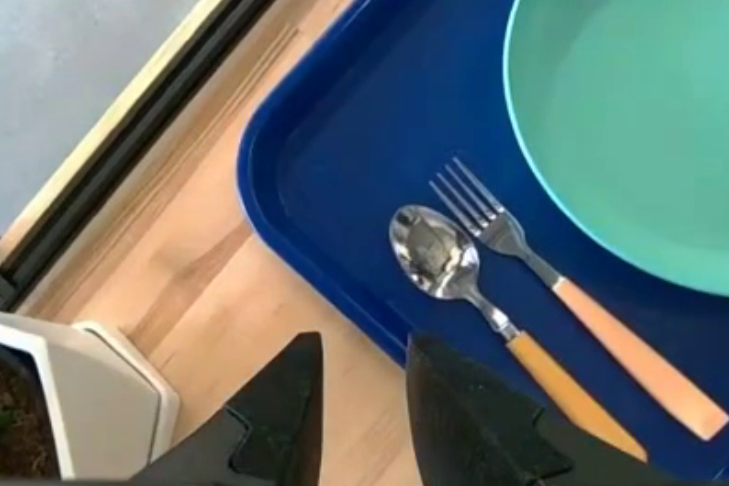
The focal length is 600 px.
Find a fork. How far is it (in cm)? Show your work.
Position in the image: (489, 222)
Opposite edges: (440, 173), (714, 433)
Apparent size = sqrt((714 - 440)**2 + (433 - 173)**2) = 378 px
Actual size ~ 20.6 cm
Depth = focal length * actual size / apparent size = 600 * 20.6 / 378 = 32.7 cm
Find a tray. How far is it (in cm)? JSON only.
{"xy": [388, 105], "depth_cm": 37.8}
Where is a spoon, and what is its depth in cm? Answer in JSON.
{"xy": [436, 254], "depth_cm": 35.7}
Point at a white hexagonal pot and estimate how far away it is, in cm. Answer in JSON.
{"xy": [111, 400], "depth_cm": 29.3}
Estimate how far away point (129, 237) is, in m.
0.400
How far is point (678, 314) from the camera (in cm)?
33.1
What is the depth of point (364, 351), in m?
0.363
